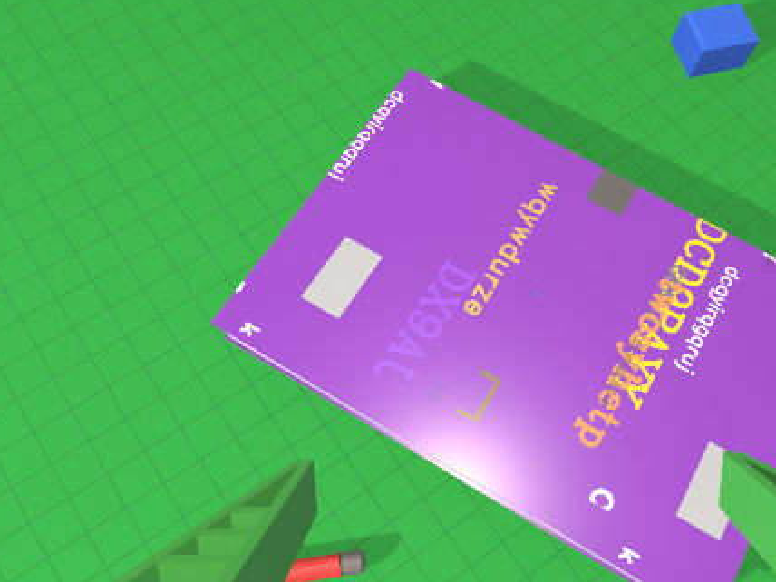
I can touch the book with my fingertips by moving 2.0 cm to the right, 0.9 cm up and 11.6 cm forward.
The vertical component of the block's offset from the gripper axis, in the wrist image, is 13.5 cm up.
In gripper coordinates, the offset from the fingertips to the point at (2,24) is 23.2 cm to the left, 14.4 cm up and 20.0 cm forward.
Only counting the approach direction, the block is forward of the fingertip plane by 19.6 cm.
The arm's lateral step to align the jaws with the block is 10.7 cm to the right.
